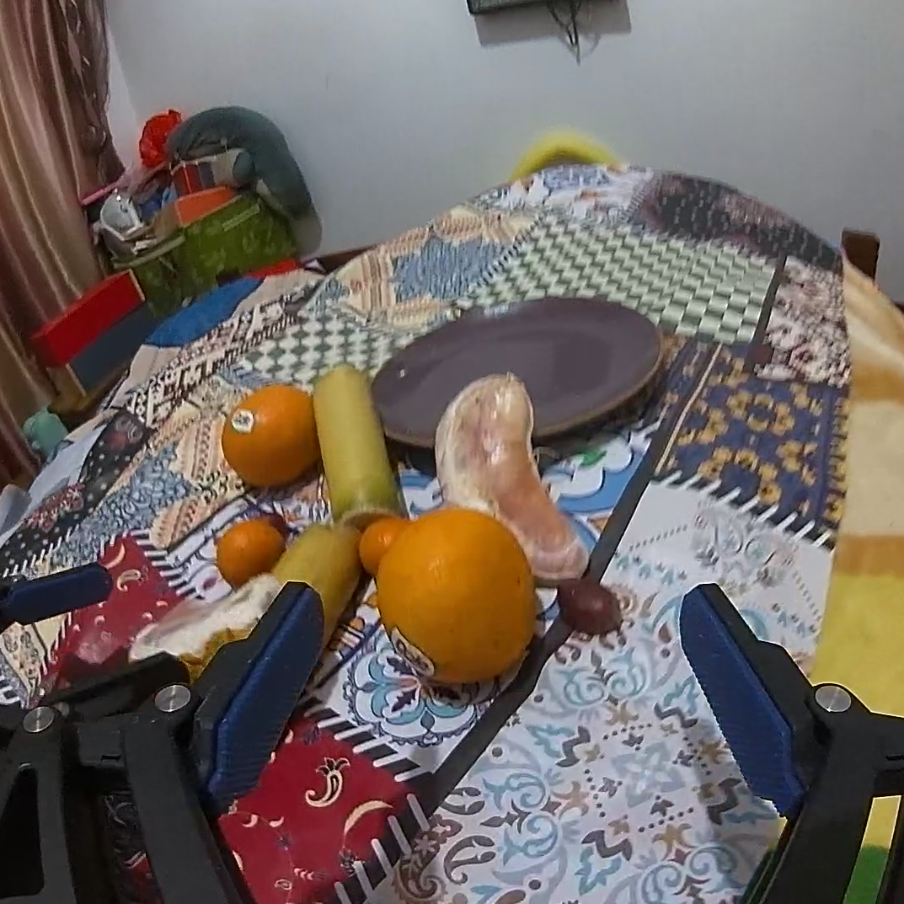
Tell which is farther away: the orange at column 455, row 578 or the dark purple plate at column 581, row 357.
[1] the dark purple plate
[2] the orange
[1] the dark purple plate

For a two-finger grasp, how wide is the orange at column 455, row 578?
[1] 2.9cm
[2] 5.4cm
[2] 5.4cm

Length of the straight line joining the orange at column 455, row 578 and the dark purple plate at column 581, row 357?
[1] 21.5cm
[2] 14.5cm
[1] 21.5cm

